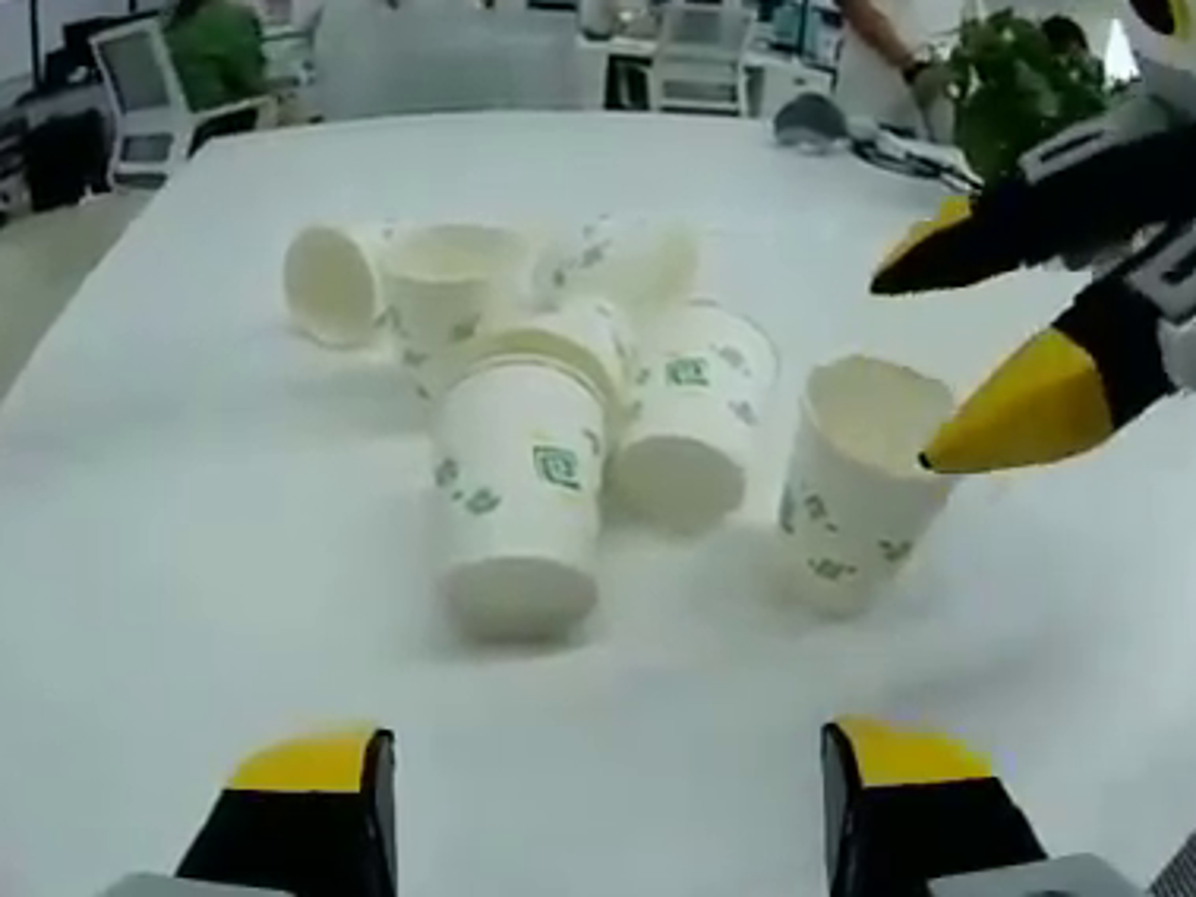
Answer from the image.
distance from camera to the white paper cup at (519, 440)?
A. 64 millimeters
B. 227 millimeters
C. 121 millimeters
B
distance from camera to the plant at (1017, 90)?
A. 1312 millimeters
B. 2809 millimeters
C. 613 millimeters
C
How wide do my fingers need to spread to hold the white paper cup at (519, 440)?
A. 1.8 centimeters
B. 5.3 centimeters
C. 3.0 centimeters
B
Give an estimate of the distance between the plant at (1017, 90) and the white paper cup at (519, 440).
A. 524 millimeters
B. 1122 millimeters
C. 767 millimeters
C
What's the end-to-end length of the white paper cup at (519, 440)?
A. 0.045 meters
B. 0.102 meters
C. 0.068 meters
B
